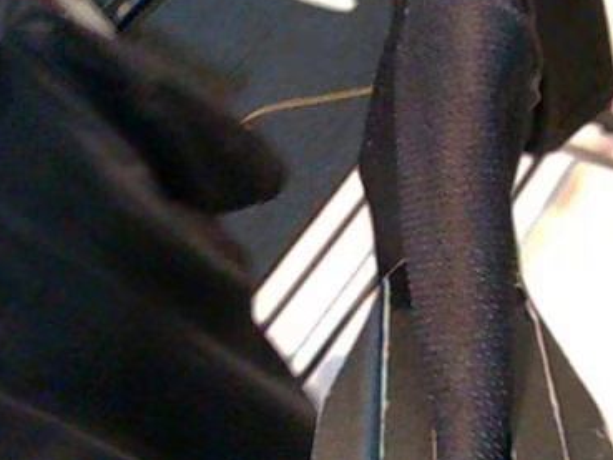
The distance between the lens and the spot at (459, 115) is 7.8 cm.
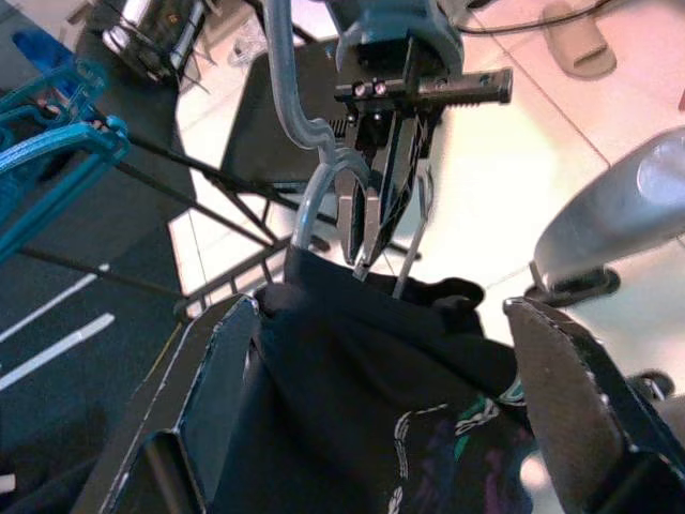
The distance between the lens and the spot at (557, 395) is 8.6 cm.
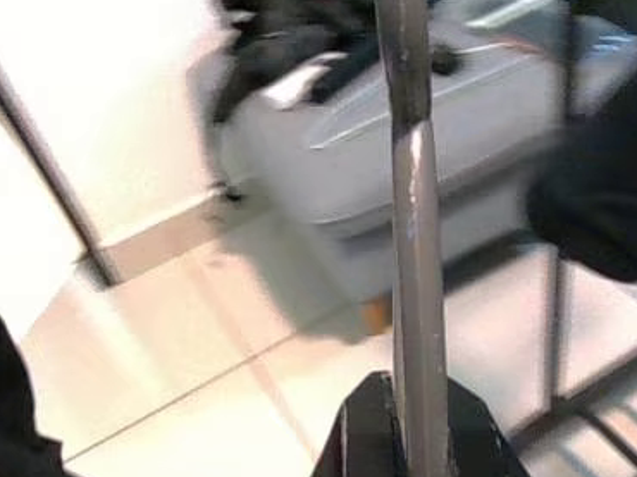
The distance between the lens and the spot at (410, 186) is 7.0 cm.
